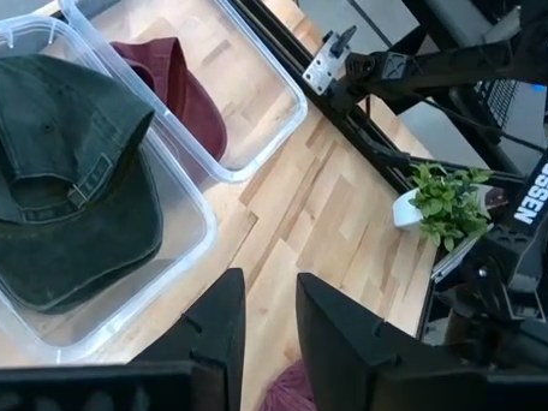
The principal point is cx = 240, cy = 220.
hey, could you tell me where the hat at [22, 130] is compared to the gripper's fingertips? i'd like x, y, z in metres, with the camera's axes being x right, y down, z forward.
-0.189, -0.093, 0.207
